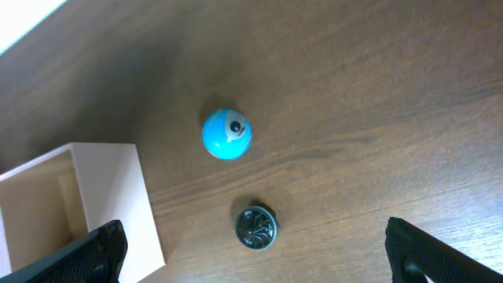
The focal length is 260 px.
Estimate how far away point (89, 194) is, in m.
0.308
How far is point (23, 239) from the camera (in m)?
0.381
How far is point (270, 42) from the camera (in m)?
0.328
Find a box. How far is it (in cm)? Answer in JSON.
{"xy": [60, 196], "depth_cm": 44.3}
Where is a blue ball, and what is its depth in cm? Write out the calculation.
Location: (225, 134)
Edges: (209, 116), (244, 151)
Apparent size = sqrt((244 - 209)^2 + (151 - 116)^2) = 49 px
Real size ≈ 5.7 cm
Distance = focal length * real size / apparent size = 260 * 5.7 / 49 = 30.2 cm
